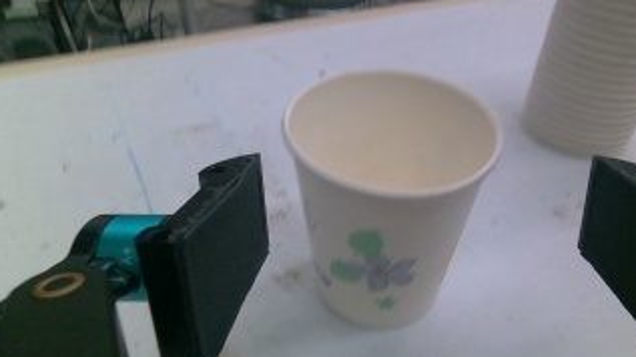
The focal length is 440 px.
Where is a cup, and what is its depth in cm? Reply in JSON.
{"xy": [392, 207], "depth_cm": 12.2}
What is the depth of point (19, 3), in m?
1.148
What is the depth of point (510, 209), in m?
0.234
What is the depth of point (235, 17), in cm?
213.7
